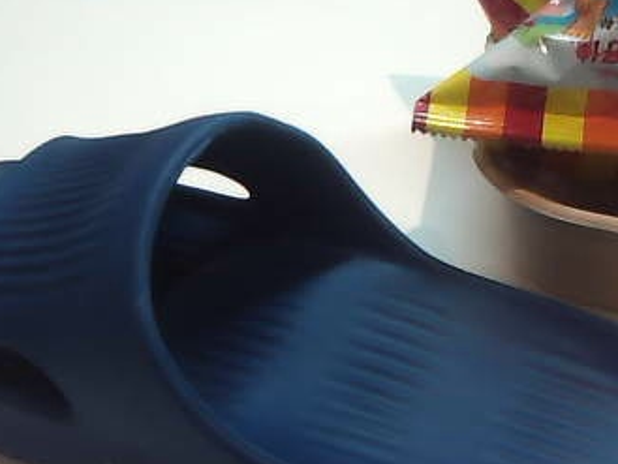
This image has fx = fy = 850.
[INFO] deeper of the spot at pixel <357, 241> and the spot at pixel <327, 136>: spot at pixel <327, 136>
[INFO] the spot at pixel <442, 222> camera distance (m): 0.329
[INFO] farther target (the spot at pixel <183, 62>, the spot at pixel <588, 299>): spot at pixel <183, 62>
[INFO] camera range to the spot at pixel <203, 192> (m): 0.299
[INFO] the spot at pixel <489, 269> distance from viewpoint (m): 0.306
